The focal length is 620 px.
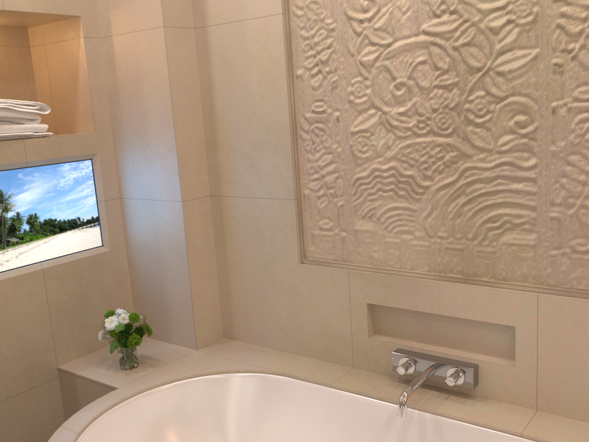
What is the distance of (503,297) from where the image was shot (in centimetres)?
184

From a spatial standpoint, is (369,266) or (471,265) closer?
(471,265)

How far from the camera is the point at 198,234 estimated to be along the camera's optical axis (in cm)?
246

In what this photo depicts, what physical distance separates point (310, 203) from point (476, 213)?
612 mm

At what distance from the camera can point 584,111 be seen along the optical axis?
5.36 feet

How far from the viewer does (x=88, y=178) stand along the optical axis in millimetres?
2500

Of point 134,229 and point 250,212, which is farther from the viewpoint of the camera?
point 134,229

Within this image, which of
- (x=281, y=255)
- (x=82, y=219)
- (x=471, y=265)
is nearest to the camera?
(x=471, y=265)

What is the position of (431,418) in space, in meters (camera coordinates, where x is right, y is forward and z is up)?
(0.42, 1.88, -0.60)

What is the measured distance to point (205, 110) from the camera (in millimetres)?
2421

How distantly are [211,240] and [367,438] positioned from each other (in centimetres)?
99

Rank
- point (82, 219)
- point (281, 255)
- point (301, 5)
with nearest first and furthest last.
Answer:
1. point (301, 5)
2. point (281, 255)
3. point (82, 219)

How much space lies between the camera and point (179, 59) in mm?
2325

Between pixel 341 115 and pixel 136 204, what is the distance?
962mm

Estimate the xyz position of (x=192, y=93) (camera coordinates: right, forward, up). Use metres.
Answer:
(-0.39, 2.39, 0.49)

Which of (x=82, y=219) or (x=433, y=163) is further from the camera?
(x=82, y=219)

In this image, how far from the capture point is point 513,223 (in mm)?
1803

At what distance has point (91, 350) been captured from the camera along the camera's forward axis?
2536mm

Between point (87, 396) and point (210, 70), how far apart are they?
1.30 m

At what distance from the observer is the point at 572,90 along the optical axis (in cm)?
164

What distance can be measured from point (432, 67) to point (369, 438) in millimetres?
1175

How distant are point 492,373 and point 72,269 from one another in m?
1.59

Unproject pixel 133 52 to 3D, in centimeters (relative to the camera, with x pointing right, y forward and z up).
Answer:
(-61, 238, 64)
